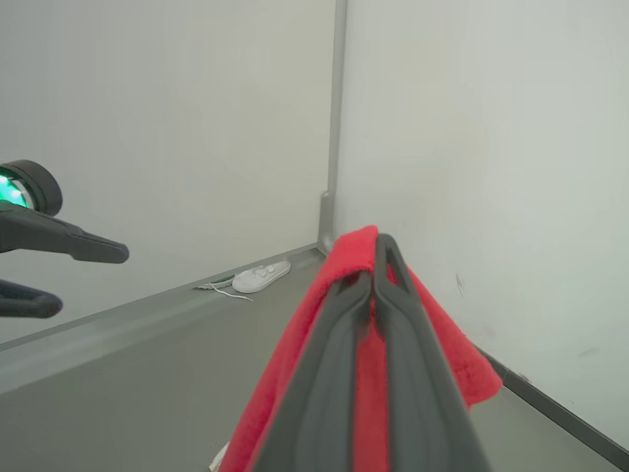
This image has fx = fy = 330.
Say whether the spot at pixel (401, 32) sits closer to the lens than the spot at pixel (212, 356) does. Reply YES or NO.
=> YES
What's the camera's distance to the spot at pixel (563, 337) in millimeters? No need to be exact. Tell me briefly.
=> 535 mm or so.
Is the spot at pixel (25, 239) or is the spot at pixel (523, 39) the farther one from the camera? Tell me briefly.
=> The more distant is the spot at pixel (523, 39).
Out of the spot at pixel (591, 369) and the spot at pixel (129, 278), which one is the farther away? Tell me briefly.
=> The spot at pixel (129, 278) sits farther back.
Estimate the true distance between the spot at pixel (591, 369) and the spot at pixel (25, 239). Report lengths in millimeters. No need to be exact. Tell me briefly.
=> The distance is about 752 mm.
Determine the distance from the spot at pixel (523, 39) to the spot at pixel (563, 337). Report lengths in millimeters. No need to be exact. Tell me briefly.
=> The distance is about 513 mm.
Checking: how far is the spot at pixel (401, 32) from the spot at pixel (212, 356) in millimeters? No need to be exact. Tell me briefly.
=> Around 795 mm.
